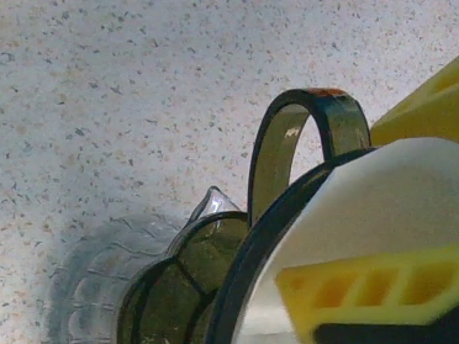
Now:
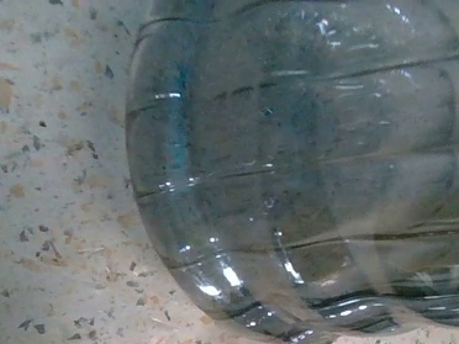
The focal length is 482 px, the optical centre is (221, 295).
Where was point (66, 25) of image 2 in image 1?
[12, 312]
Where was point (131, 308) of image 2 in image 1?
out of view
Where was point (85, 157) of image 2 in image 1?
out of view
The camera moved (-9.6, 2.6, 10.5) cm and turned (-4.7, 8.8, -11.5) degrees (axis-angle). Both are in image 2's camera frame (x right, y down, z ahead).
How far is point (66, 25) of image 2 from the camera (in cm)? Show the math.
Match in image 1: (12, 312)
Lens distortion: small
With the camera's turn undone = (12, 312) rotated by (4.7, -8.8, 11.5) degrees = (-79, 219)
Parallax in y = 219 - 25 = 194 px
Pixels from centre = 219 - 295 = -76 px
Depth = (focal length * move down - pixels from centre * move ahead) / parallax = (482 * 2.6 - (-76) * 10.5) / 194 = (1253.2 - (-798)) / 194 = 2051.2 / 194 = 10.6 cm
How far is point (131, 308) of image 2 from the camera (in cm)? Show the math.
Match in image 1: out of view, so can't triangulate
Depth: about 12.5 cm
